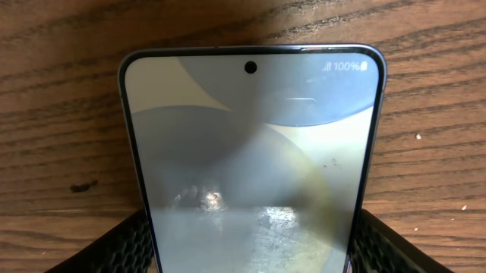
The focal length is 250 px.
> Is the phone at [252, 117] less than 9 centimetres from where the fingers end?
yes
